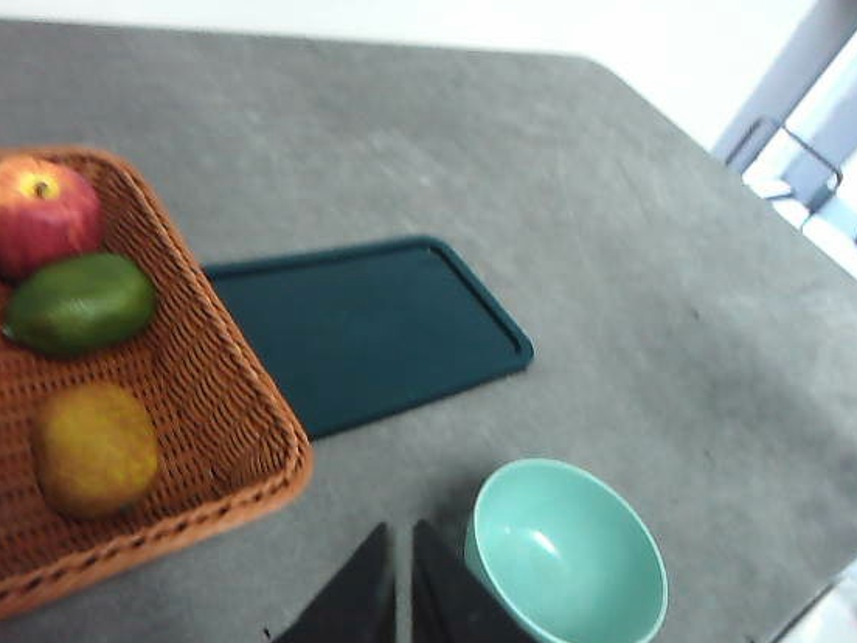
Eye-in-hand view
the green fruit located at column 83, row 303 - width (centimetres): 5.2
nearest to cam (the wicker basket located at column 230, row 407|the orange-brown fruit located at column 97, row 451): orange-brown fruit
